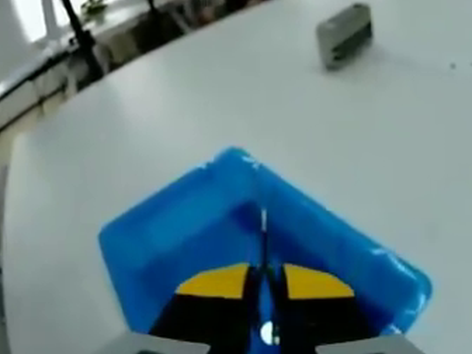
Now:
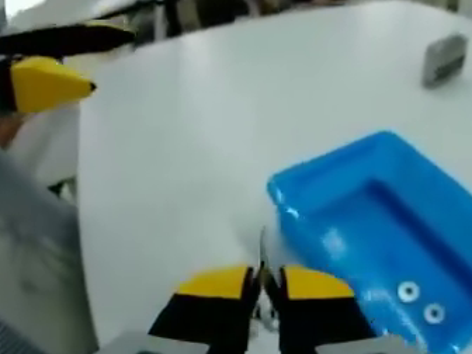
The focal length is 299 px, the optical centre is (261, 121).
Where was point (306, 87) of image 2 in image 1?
[195, 108]
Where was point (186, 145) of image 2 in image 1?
[78, 198]
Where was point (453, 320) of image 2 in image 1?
out of view
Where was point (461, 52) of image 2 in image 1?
[365, 22]
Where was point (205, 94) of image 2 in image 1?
[102, 140]
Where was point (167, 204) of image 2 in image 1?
[60, 260]
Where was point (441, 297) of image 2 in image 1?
hidden
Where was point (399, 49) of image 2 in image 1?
[305, 37]
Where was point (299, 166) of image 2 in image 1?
[131, 210]
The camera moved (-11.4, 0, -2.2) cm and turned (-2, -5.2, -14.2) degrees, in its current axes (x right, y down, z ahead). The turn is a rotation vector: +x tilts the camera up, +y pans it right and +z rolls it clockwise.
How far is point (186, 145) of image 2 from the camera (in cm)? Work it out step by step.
Same point in image 1: (78, 198)
Lens distortion: too large to triangulate
Depth ≈ 33.8 cm
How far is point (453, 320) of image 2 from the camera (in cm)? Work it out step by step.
Same point in image 1: out of view, so can't triangulate
Depth ≈ 14.0 cm
